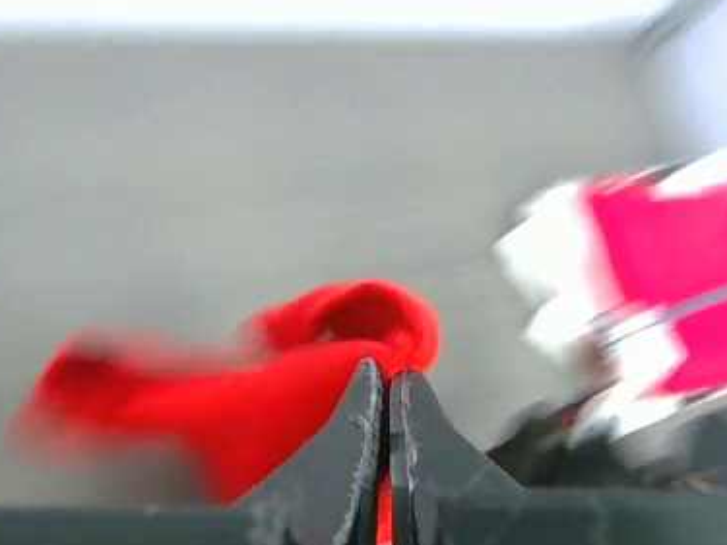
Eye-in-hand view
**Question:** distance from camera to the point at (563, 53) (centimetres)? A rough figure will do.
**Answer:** 84

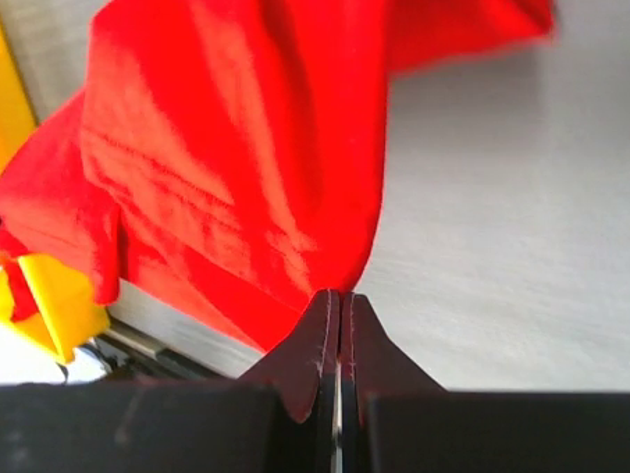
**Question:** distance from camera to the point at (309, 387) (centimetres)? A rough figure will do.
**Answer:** 8

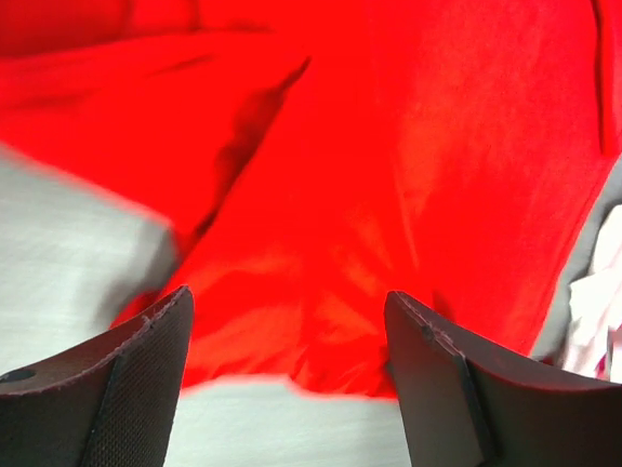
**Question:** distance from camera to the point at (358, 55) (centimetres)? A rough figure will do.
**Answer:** 26

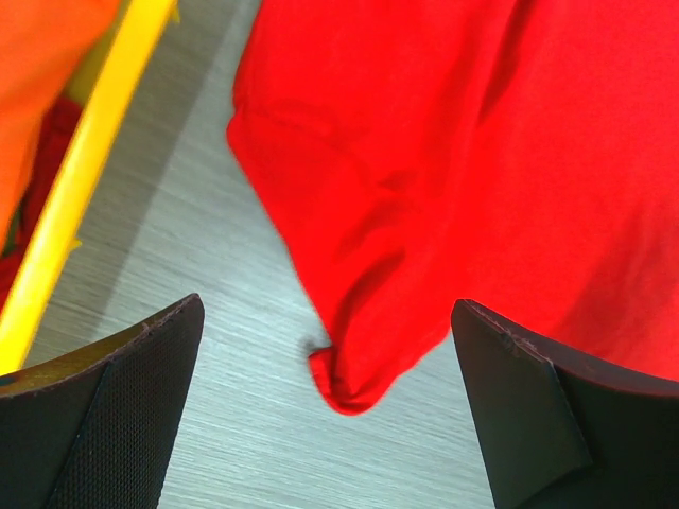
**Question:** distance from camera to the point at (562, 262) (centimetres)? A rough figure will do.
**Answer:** 32

